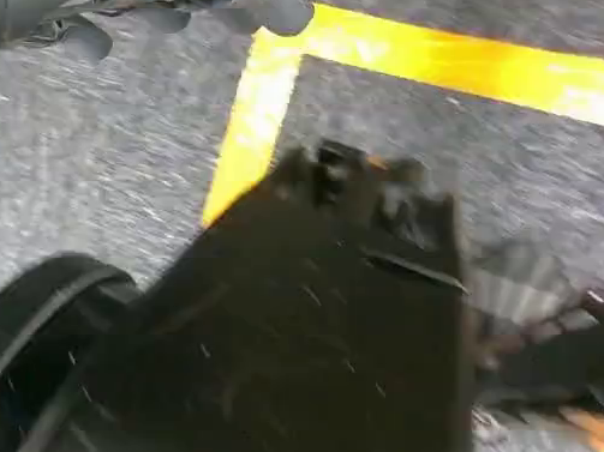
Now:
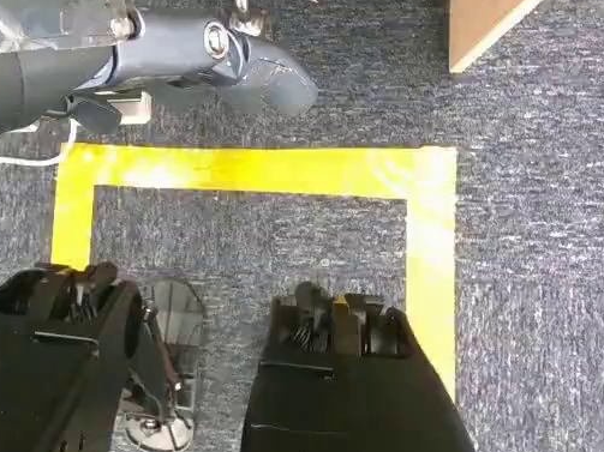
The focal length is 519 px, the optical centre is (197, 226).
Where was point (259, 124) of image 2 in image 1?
[549, 15]
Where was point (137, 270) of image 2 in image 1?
hidden
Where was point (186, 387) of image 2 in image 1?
hidden
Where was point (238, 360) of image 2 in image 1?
hidden
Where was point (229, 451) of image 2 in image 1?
hidden
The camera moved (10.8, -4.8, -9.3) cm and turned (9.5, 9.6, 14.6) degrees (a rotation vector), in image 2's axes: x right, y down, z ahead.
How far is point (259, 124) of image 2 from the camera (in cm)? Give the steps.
Match in image 1: (549, 15)
Lens distortion: small
Without the rotation = (549, 15) rotated by (-9.5, -9.6, -14.6) degrees = (375, 62)
Disparity in x = 375 − 259 = 116 px
Pixels from centre = 375 − 197 = 178 px
Depth = (focal length × move right − pixels from centre × move ahead) / disparity = (519 × 10.8 − 178 × (-9.3)) / 116 = (5605.2 − (-1655.4)) / 116 = 7260.6 / 116 = 62.6 cm
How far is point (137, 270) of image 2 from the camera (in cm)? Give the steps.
Match in image 1: hidden, so can't triangulate
Estimated depth ≈ 66.2 cm
